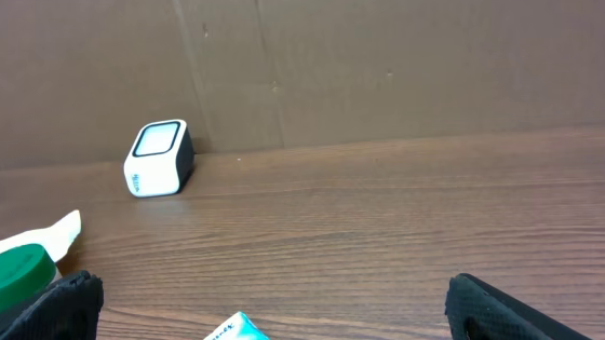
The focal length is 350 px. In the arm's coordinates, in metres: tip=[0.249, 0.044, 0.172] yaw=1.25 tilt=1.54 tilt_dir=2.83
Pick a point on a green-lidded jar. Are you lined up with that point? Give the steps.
Green-lidded jar: pixel (14, 275)
Going straight down, the gripper lands: below the picture
Offset right in the picture ≈ -0.252 m
Offset up in the picture ≈ 0.151 m
Picture right, in the arm's axes = (cos(yaw), sin(yaw)) = (cos(1.25), sin(1.25)) = (0.315, 0.949)
Picture up, in the arm's axes = (-sin(yaw), cos(yaw)) = (-0.949, 0.315)
Move = offset right × picture right + offset up × picture up = -0.252 × (0.315, 0.949) + 0.151 × (-0.949, 0.315) = (-0.223, -0.192) m
Goal = tip + move = (0.249, 0.044) + (-0.223, -0.192) = (0.026, -0.148) m
Length of the move = √((-0.223)² + (-0.192)²) = 0.294 m
Lined up (within 0.02 m)? 0.294 ≥ 0.02, so no
